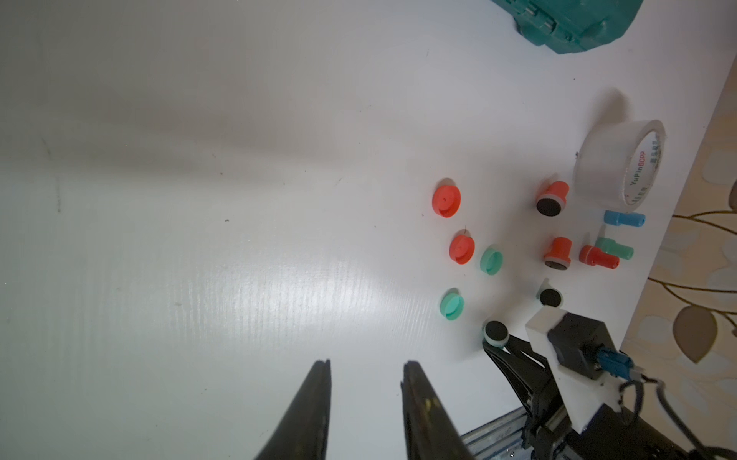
(1) From the wrist cam's point of view, where is the red cap at pixel (446, 198) relative to the gripper's aim, horizontally and vertically? In mm, please. Format: JSON Count right and down as positive.
Solution: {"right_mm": 69, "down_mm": -8}
(2) How far must the end effector move forward until its tips are level with the red cap at pixel (446, 198)? In mm, please. Format: JSON
Solution: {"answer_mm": 151}
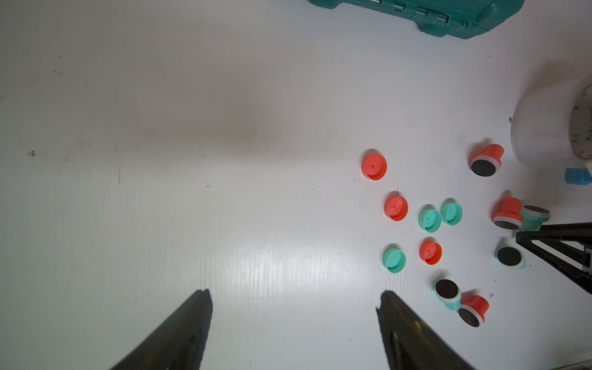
(3) From the wrist cam's point of view, where is the red cap at pixel (375, 162) relative to the gripper's aim, horizontally and vertically? In mm, please. Format: JSON Positive means right and down.
Solution: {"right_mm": 87, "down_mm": -6}
(4) How far must the end effector move forward until its tips are level with the red cap at pixel (375, 162)? In mm, please. Format: JSON
Solution: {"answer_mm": 148}
